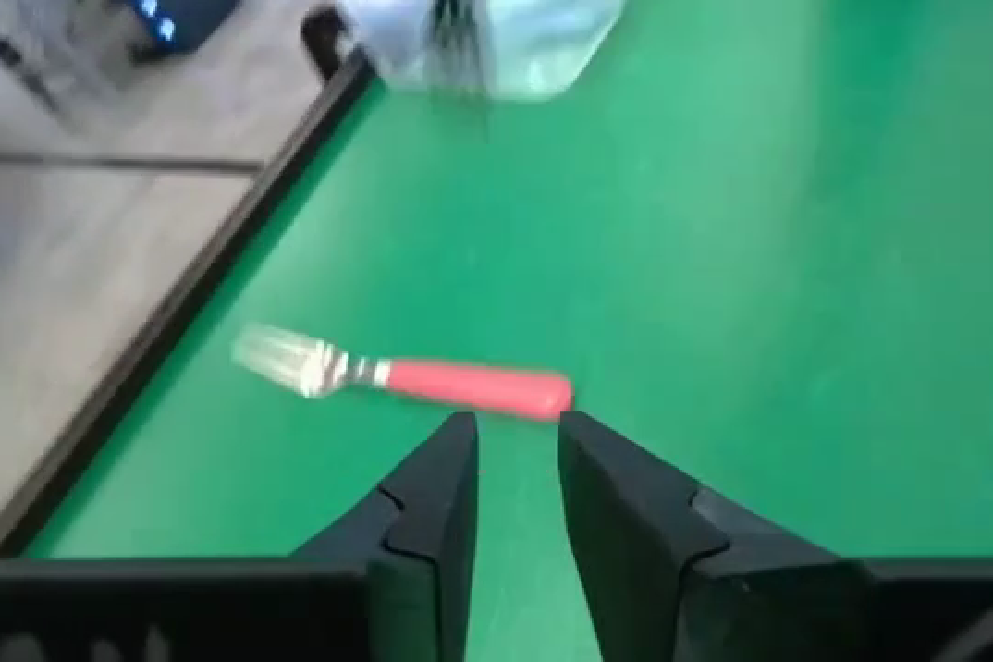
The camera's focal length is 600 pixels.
Operator: How far is the orange-handled fork at [291, 357] from the end of the gripper fingers (millimetres)? Answer in JSON.
Robot: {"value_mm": 278}
